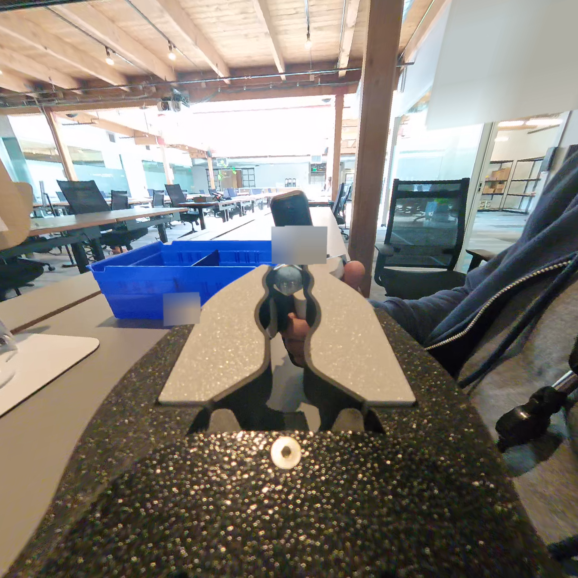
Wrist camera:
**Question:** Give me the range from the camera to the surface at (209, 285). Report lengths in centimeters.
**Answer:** Depth: 39.2 cm.

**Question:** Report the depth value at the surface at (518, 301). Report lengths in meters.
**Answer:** The camera is 0.236 m from the surface at (518, 301).

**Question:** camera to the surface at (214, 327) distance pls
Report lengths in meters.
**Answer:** About 0.084 m from the camera.

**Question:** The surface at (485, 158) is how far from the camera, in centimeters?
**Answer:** About 246.8 cm from the camera.

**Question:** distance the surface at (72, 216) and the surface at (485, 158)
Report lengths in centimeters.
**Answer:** approx 410.4 cm

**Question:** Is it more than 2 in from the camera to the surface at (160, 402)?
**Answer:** yes

